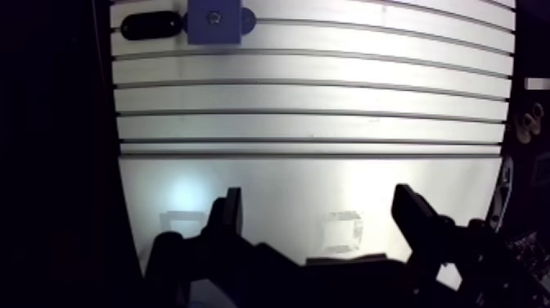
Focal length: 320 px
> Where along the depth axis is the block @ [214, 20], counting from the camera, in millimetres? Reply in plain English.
The range from the camera to the block @ [214, 20] is 405 mm.
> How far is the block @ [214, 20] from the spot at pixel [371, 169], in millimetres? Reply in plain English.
The straight-line distance between the block @ [214, 20] and the spot at pixel [371, 169] is 372 mm.
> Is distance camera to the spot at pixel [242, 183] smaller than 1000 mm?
Yep.
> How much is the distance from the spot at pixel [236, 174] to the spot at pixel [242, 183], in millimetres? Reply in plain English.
The real-world distance between the spot at pixel [236, 174] and the spot at pixel [242, 183] is approximately 20 mm.
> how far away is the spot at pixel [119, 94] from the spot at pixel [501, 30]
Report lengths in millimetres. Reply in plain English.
The distance separating the spot at pixel [501, 30] and the spot at pixel [119, 94] is roughly 758 mm.
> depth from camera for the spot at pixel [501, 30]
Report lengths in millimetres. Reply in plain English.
From the lens, the spot at pixel [501, 30] is about 470 mm away.
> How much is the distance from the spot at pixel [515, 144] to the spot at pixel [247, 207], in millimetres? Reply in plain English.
The Euclidean distance from the spot at pixel [515, 144] to the spot at pixel [247, 207] measures 621 mm.
